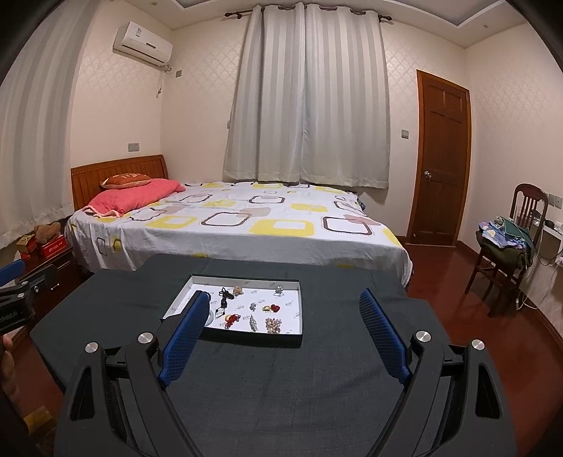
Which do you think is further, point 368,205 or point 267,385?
point 368,205

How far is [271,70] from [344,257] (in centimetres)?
196.6

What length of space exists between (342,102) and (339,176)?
75.6 centimetres

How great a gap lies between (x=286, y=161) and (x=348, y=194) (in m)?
0.670

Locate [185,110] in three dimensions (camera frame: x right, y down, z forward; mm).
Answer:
(-1133, -1431, 1962)

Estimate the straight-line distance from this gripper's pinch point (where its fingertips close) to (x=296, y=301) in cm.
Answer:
44.8

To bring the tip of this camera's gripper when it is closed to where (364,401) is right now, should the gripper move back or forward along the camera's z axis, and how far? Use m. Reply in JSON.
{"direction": "forward", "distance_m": 0.145}

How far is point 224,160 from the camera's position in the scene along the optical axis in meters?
2.140

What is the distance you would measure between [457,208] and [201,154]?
307.2cm

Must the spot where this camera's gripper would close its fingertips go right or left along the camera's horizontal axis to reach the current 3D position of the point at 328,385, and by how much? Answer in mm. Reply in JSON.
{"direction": "right", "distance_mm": 78}

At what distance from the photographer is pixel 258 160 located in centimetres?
201.6

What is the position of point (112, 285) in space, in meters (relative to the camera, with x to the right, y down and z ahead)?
(-0.579, 0.166, 0.542)

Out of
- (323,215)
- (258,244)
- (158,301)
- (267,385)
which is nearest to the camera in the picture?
(267,385)

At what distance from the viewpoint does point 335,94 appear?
170.9 centimetres

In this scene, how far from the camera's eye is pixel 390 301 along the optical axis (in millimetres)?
536

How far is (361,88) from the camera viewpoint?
5.431 feet

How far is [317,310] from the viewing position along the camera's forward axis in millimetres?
523

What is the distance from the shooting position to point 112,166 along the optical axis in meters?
1.406

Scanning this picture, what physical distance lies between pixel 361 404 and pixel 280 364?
0.176 m

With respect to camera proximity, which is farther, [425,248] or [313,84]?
[425,248]

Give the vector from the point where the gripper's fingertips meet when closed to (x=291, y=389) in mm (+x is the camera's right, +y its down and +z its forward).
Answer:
(11, 236, 184)

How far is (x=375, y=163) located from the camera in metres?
1.909

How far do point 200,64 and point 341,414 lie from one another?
9.559ft

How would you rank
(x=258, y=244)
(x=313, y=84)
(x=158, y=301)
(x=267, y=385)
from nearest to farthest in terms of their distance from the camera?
(x=267, y=385)
(x=158, y=301)
(x=258, y=244)
(x=313, y=84)

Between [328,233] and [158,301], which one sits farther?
[328,233]

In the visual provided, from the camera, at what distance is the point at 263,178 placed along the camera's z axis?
2077mm

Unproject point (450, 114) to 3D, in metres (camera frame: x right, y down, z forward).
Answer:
(1.892, -1.382, 1.610)
